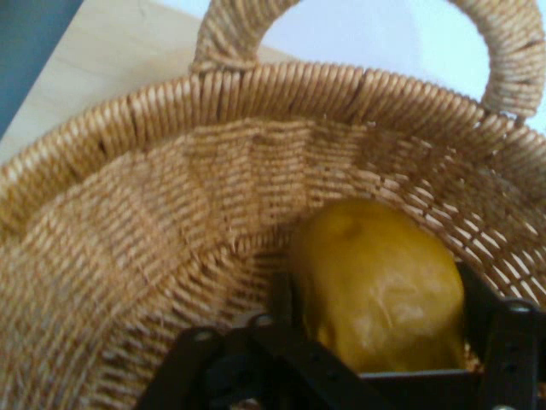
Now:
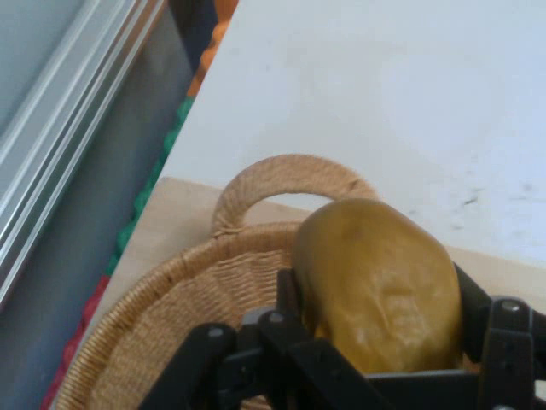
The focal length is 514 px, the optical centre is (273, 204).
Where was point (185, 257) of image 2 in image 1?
[136, 105]
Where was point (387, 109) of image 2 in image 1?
out of view
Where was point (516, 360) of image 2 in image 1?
on the gripper
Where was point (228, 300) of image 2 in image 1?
[203, 200]
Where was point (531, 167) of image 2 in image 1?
out of view
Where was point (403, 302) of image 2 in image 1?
moved
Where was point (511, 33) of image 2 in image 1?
out of view
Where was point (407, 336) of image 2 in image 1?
moved
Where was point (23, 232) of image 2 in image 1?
out of view
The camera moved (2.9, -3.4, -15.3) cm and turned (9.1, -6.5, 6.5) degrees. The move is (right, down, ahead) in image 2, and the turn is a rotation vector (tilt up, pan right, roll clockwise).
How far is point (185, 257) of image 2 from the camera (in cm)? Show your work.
Same point in image 1: (136, 105)
Lens distortion: small
With the camera's turn undone = (136, 105) rotated by (-9.1, 6.5, -6.5) degrees = (193, 201)
Parallax in y = 201 - 257 = -56 px
Pixels from centre = 201 - 204 = -3 px
Depth = (focal length × move down - pixels from centre × move ahead) / parallax = (514 × (-3.4) - (-3) × (-15.3)) / (-56) = (-1747.6 - 45.9) / (-56) = -1793.5 / (-56) = 32.0 cm
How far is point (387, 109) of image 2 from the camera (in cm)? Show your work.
Same point in image 1: out of view, so can't triangulate
Estimated depth ≈ 45.6 cm
